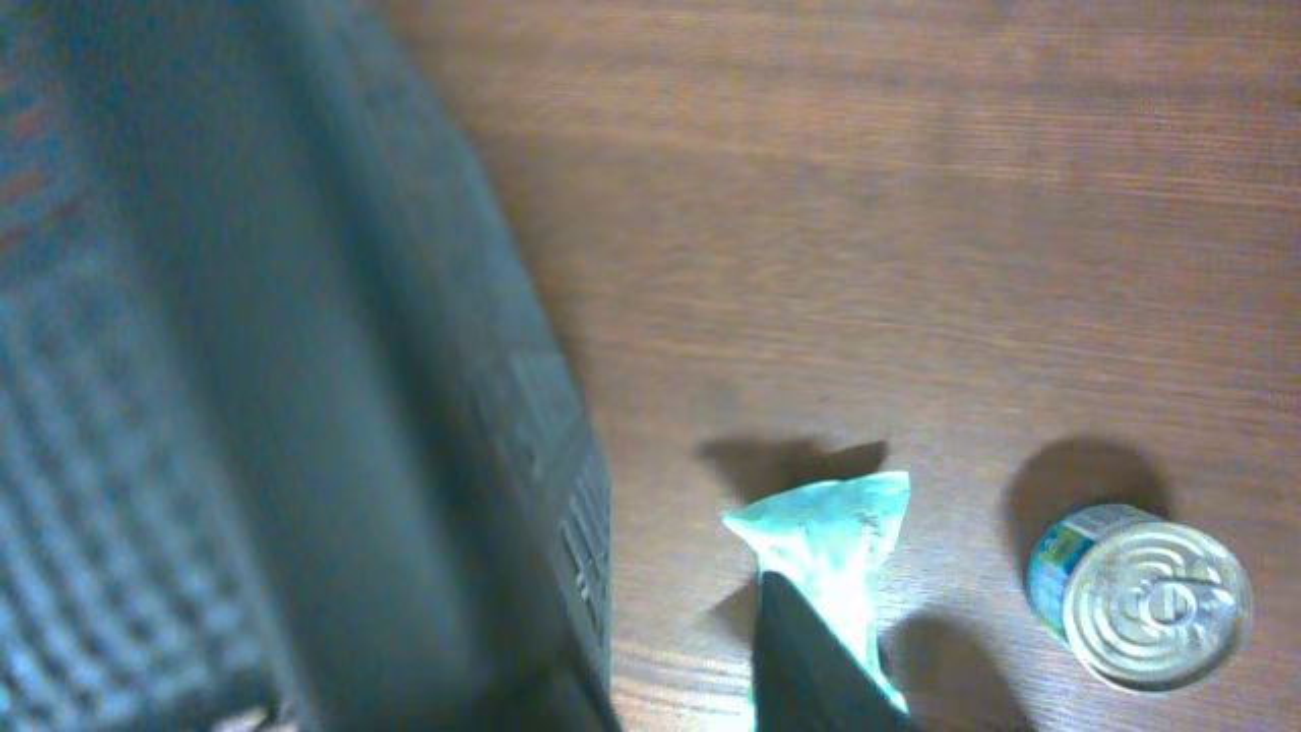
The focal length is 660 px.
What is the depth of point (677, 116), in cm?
31.0
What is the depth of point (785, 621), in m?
0.079
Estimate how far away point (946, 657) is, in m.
0.318
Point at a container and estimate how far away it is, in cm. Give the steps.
Pixel: (1141, 588)
Edge pixels: (1078, 656), (1201, 533)
Apparent size = sqrt((1201 - 1078)^2 + (656 - 533)^2) = 174 px
True size: about 7.3 cm
Distance from the camera = focal length * true size / apparent size = 660 * 7.3 / 174 = 27.7 cm
